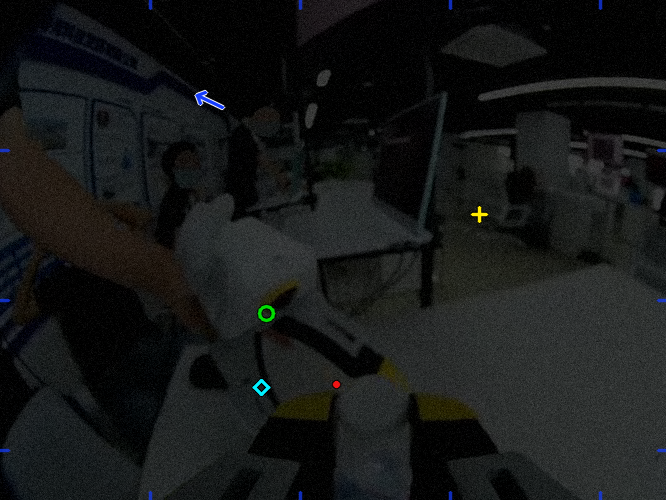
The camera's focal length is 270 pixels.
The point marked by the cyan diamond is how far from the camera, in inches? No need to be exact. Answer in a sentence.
That's 6 in.
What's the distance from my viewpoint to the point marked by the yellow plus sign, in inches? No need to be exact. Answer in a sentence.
That's 117 in.
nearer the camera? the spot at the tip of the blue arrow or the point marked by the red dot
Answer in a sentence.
The closer one is the point marked by the red dot.
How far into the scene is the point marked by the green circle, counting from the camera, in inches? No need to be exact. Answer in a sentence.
The point marked by the green circle sits about 6 in away.
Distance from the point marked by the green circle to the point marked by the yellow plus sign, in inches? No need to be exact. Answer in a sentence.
I'd say 134 in.
